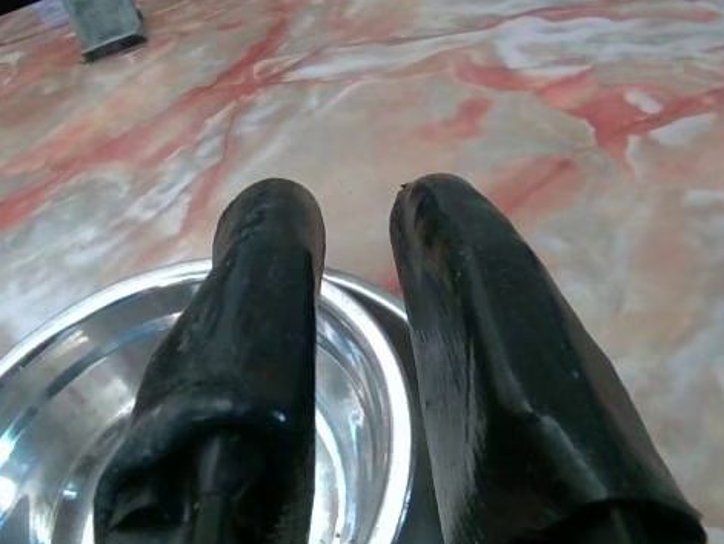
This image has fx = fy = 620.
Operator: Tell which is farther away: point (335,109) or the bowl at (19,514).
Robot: Point (335,109)
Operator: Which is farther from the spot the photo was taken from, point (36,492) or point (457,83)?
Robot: Point (457,83)
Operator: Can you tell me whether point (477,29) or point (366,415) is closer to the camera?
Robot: Point (366,415)
